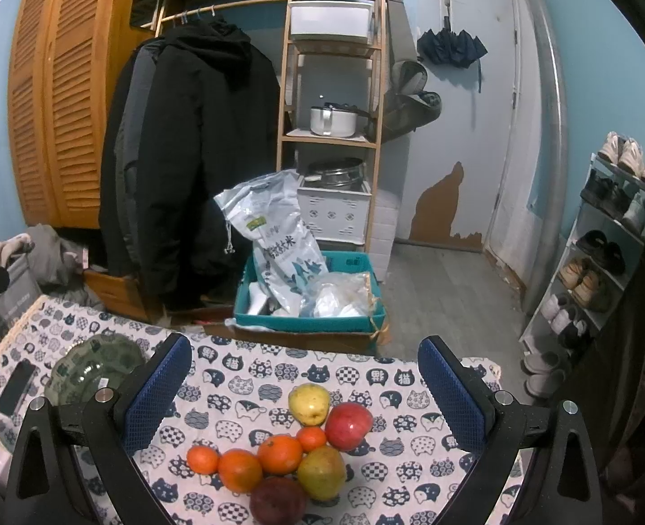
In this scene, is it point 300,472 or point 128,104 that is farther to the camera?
point 128,104

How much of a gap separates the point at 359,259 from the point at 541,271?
3.440 ft

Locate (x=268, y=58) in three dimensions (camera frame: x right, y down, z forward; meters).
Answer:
(-0.199, -0.801, 0.855)

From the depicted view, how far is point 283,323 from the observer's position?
0.605 meters

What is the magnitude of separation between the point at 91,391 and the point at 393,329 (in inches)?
41.56

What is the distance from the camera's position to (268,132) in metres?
0.796

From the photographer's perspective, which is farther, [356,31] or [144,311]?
[144,311]

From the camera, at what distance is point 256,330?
610 mm

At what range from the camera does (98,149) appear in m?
0.584

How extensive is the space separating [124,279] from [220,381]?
70.8 centimetres

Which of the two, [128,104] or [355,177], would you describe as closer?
[128,104]

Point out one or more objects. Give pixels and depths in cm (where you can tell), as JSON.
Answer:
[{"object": "black phone", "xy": [16, 386]}, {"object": "yellow pear", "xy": [310, 404], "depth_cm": 35.7}, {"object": "shoe rack", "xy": [604, 258]}, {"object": "dark red apple", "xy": [279, 503]}, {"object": "teal crate", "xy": [312, 303], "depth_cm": 65.8}, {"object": "plate", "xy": [93, 368], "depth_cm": 38.7}]

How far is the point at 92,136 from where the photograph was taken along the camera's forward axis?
56.2cm

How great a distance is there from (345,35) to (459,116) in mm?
1093

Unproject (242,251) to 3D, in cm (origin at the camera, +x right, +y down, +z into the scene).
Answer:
(-21.9, -3.1, 74.1)

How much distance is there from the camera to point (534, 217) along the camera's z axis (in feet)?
4.211

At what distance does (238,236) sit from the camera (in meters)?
0.681

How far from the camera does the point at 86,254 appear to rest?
860 millimetres
